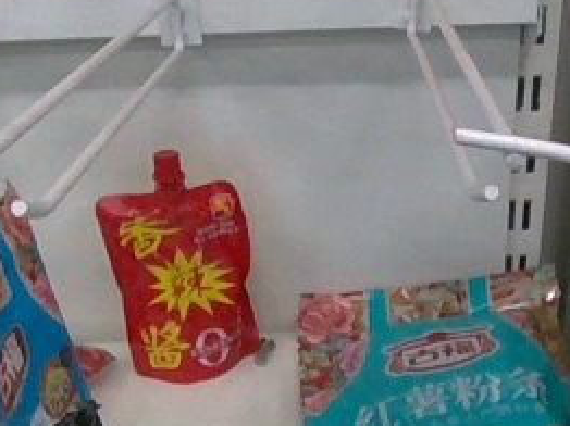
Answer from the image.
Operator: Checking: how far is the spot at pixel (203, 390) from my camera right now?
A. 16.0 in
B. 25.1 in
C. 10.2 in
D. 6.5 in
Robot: B
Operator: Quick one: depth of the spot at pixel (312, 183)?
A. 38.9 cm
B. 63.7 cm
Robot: B
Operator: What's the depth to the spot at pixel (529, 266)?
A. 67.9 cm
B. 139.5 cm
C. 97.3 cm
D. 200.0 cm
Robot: A
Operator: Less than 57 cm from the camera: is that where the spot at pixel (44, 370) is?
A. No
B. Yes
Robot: B
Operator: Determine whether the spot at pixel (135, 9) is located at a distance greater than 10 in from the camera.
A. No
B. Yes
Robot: B
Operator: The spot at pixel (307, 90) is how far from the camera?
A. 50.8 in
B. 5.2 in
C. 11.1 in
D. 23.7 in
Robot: D
